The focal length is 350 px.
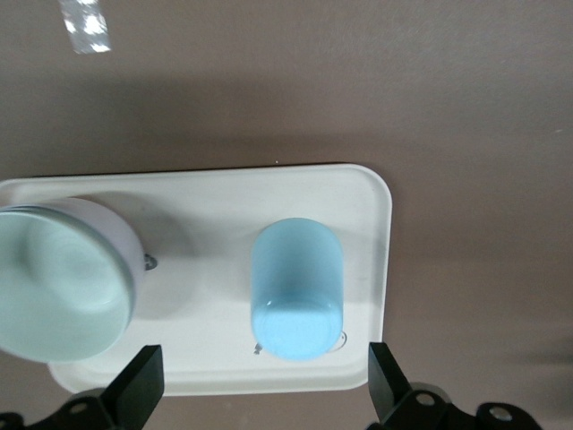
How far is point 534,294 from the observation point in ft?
1.006

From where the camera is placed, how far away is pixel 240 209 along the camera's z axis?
273 millimetres

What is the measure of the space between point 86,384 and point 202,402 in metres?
0.117

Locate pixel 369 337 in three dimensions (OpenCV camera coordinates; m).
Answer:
(0.075, 0.111, 0.324)

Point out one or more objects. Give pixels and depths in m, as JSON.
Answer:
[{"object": "white bowl", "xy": [57, 279], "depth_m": 0.278}]

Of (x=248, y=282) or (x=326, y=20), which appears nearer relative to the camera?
(x=326, y=20)

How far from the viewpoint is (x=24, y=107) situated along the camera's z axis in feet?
0.796

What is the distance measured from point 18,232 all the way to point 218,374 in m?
0.213

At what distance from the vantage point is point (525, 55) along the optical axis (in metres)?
0.230

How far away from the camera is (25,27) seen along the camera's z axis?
223mm

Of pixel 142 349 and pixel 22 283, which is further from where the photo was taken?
pixel 22 283

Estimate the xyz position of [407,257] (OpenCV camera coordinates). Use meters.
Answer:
(0.100, 0.033, 0.292)

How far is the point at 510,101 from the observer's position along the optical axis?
242mm

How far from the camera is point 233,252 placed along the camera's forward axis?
0.288 meters

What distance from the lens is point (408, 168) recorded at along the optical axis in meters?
0.261

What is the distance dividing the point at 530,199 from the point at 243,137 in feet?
0.748

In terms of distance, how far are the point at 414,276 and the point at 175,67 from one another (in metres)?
0.248

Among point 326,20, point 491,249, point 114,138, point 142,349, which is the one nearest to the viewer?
point 142,349
